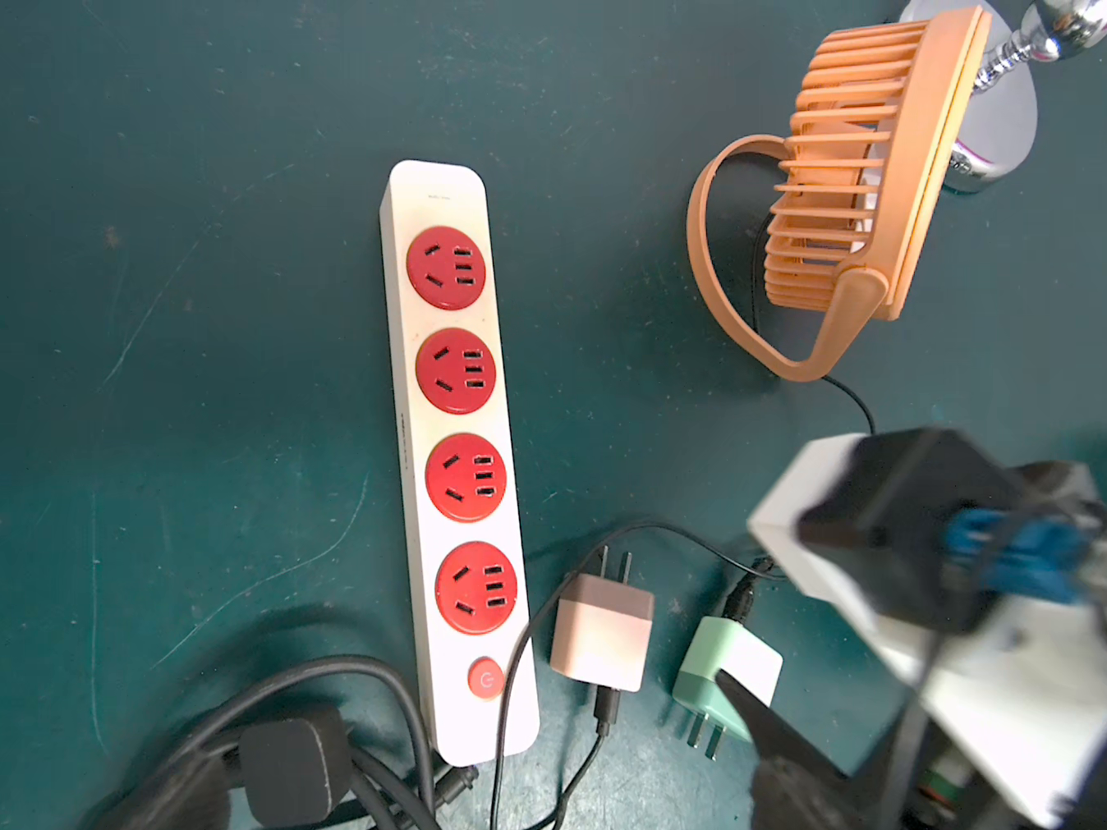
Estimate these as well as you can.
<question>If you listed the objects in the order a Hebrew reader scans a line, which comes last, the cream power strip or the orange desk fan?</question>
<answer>The cream power strip.</answer>
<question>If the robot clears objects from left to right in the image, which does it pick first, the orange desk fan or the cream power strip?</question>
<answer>The cream power strip.</answer>
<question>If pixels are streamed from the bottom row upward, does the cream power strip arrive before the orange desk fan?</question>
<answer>Yes.</answer>
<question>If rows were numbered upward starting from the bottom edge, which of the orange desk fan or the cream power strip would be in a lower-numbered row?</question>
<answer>The cream power strip.</answer>
